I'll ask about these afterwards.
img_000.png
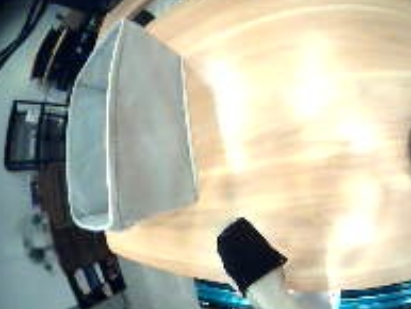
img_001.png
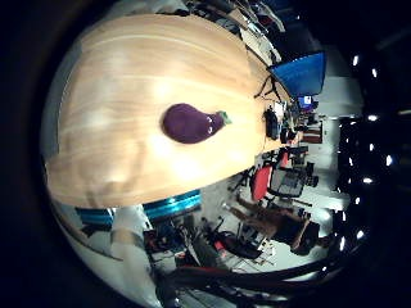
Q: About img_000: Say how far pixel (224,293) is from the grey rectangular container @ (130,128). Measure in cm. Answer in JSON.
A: {"result_cm": 40.6}
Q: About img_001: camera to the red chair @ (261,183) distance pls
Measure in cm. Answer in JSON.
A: {"result_cm": 112.7}
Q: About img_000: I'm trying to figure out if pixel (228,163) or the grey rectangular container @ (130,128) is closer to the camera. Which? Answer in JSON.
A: {"result": "grey rectangular container @ (130,128)"}
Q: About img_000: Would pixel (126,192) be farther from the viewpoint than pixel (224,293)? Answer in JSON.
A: {"result": false}
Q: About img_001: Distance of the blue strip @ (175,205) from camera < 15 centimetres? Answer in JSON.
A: {"result": false}
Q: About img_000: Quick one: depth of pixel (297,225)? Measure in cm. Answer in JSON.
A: {"result_cm": 19.3}
